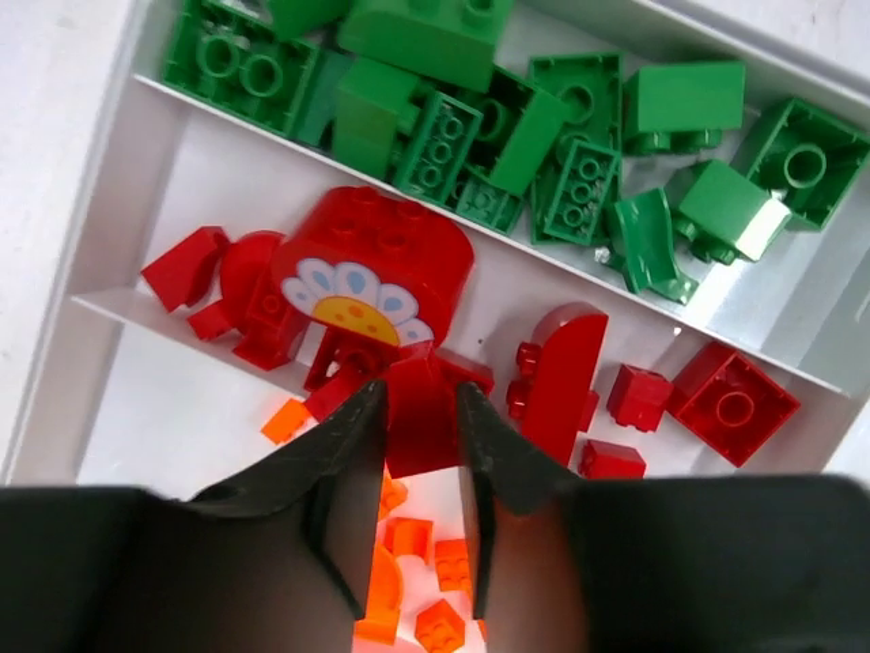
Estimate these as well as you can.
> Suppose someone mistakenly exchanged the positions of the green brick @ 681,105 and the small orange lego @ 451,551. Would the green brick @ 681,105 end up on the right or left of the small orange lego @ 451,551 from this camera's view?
Left.
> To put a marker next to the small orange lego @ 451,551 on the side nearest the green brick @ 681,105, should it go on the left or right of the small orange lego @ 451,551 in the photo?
Right.
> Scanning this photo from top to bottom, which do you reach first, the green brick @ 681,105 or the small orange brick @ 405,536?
The green brick.
